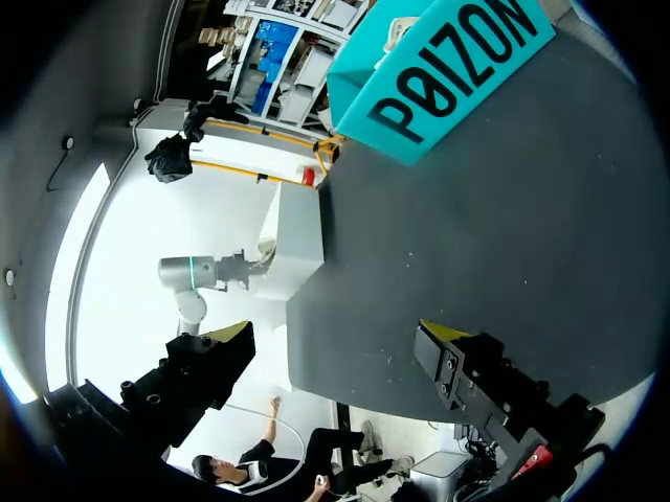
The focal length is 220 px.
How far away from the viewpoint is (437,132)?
0.933ft

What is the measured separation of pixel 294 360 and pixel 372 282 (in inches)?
20.90

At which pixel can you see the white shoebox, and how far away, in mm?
(297, 252), 606 mm

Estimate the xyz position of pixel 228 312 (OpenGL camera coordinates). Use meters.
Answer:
(-0.839, -0.497, -1.529)

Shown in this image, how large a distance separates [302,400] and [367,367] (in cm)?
151.2

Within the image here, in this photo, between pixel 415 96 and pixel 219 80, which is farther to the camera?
pixel 219 80

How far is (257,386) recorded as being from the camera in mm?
1372

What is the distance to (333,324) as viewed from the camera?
1.723ft

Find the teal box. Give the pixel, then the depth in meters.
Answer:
(440, 72), 0.191 meters

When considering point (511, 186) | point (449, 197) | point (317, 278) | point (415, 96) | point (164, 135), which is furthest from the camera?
point (164, 135)

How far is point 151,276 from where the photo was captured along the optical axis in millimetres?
1312

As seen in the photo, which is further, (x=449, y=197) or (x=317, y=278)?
(x=317, y=278)

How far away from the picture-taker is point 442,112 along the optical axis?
25.0cm

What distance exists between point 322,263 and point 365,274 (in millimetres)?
219

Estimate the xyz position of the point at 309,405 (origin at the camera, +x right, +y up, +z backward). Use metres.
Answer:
(-0.222, -1.280, -1.465)

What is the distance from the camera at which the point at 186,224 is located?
162.3 cm

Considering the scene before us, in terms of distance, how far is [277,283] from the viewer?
2.403 feet

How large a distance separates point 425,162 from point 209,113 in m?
2.138

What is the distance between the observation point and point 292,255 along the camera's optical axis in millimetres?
594
